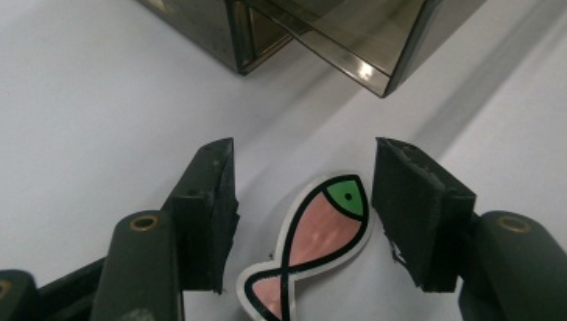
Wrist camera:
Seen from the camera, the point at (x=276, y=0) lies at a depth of 10.3 centimeters.
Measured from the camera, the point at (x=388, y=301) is 9.8 centimeters away.
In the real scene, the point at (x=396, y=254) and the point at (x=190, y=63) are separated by 11.3 centimeters, point to point.
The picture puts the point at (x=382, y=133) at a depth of 12.7 centimeters.
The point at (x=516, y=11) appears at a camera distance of 15.8 centimeters.
